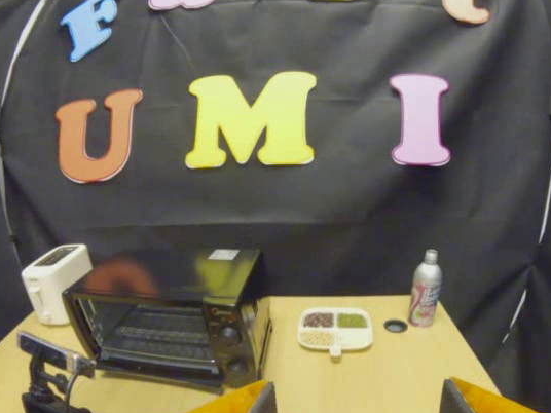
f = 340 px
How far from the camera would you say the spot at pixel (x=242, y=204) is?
91.1 centimeters.
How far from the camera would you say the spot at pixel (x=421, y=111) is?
82.7 centimeters.
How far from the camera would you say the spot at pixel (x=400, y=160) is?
85.2 centimeters.
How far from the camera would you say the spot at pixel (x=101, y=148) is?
87.6 centimeters.
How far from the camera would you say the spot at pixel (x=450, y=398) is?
9.9 centimeters.
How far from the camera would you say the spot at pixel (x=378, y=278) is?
90.5 centimeters.
